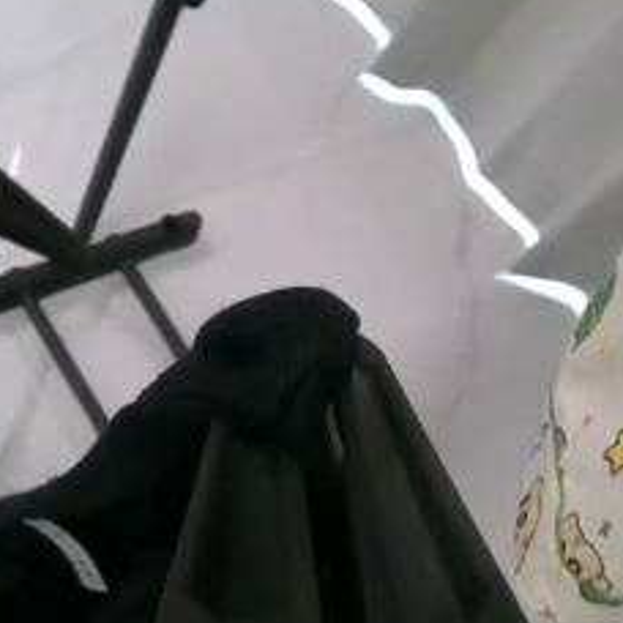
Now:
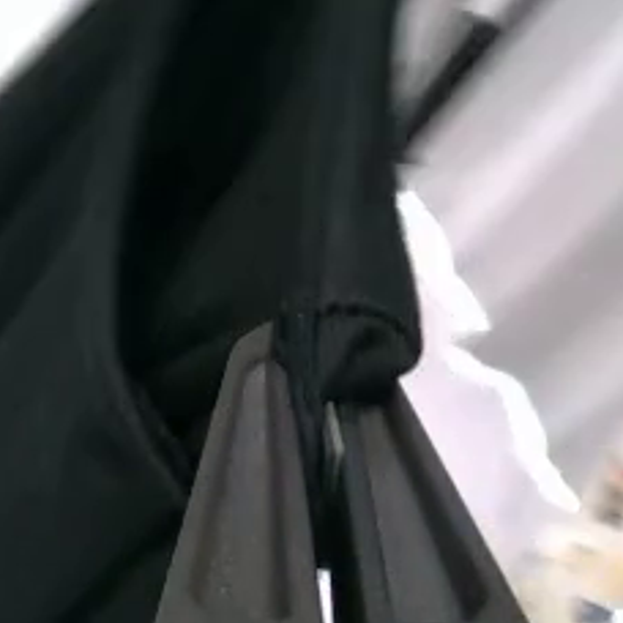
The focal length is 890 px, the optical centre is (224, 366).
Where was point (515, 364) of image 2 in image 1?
[434, 77]
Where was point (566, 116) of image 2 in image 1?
out of view
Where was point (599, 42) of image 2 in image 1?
out of view
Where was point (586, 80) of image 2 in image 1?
out of view
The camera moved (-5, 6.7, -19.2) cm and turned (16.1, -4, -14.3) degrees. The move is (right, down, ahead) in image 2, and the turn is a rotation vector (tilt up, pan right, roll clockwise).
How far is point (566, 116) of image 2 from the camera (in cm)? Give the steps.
Match in image 1: out of view, so can't triangulate
Depth by eye ~ 159.2 cm
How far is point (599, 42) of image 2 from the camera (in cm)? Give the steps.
Match in image 1: out of view, so can't triangulate
Depth by eye ~ 151.6 cm
